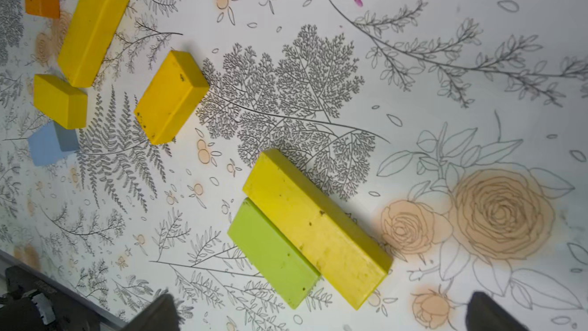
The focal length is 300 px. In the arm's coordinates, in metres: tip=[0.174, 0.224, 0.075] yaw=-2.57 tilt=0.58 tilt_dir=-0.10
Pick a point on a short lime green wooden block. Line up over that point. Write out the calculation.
Short lime green wooden block: pixel (283, 265)
Where the gripper would land: (378, 231)
Offset right in the picture ≈ -0.050 m
Offset up in the picture ≈ -0.024 m
Picture right, in the arm's axes = (cos(yaw), sin(yaw)) = (cos(-2.57), sin(-2.57)) = (-0.841, -0.541)
Picture up, in the arm's axes = (-sin(yaw), cos(yaw)) = (0.541, -0.841)
Move = offset right × picture right + offset up × picture up = -0.050 × (-0.841, -0.541) + (-0.024) × (0.541, -0.841) = (0.029, 0.047) m
New position = tip + move = (0.174, 0.224) + (0.029, 0.047) = (0.203, 0.271) m
Distance to move = √(0.029² + 0.047²) = 0.055 m
Already lined up (within 0.02 m)? 0.055 ≥ 0.02, so no
